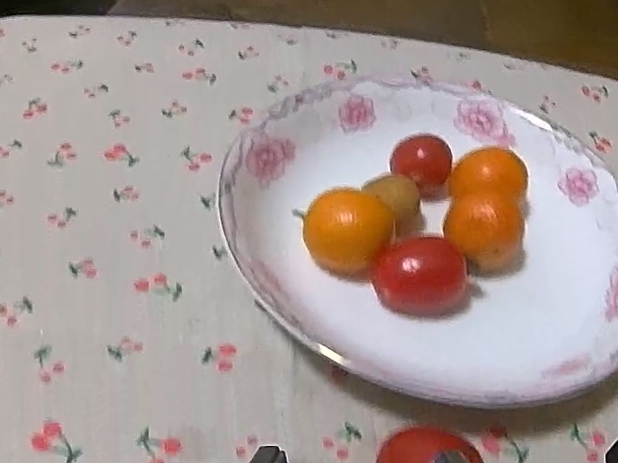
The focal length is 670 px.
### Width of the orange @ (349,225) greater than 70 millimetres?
No

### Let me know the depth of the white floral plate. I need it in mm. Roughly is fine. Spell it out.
Two hundred seventy-five millimetres

